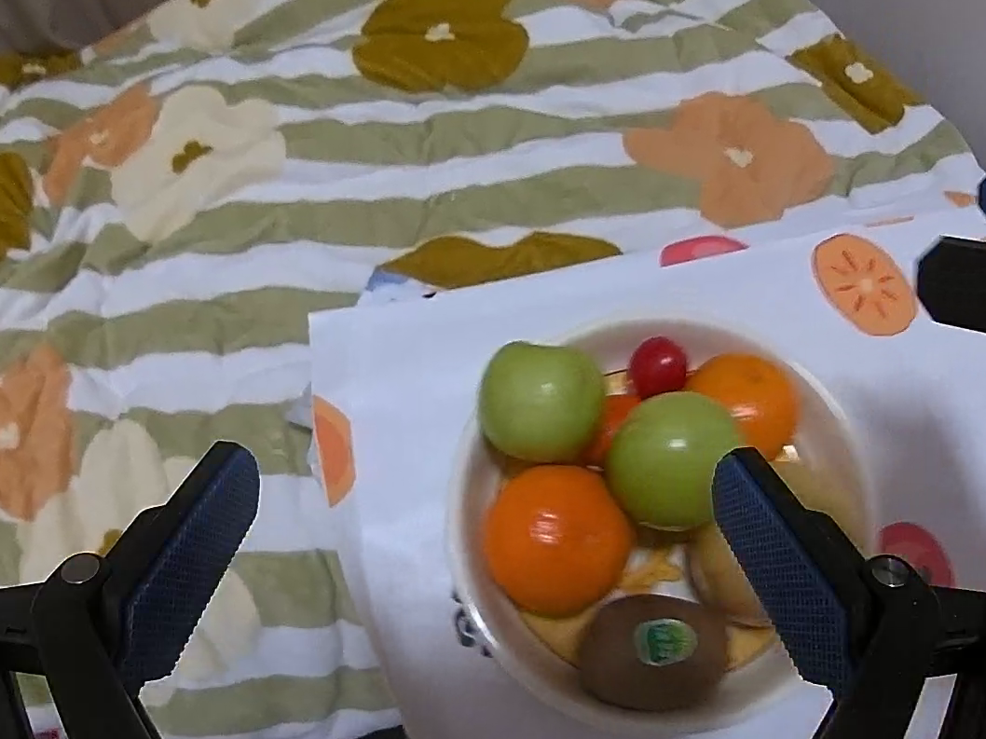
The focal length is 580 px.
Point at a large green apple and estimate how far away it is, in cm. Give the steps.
Location: (540, 397)
Endpoints: (478, 396), (601, 410)
Apparent size = sqrt((601 - 478)**2 + (410 - 396)**2) = 124 px
True size ~ 4.8 cm
Depth = focal length * true size / apparent size = 580 * 4.8 / 124 = 22.5 cm
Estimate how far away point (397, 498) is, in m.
0.26
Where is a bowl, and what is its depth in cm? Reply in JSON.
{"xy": [826, 440], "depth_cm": 24.1}
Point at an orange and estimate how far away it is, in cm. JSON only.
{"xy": [556, 536], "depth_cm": 19.3}
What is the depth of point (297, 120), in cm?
69.6
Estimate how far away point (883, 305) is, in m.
0.32
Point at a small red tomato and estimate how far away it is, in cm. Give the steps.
Location: (660, 363)
Endpoints: (628, 373), (687, 358)
Apparent size = sqrt((687 - 628)**2 + (373 - 358)**2) = 61 px
True size ~ 2.9 cm
Depth = focal length * true size / apparent size = 580 * 2.9 / 61 = 27.6 cm
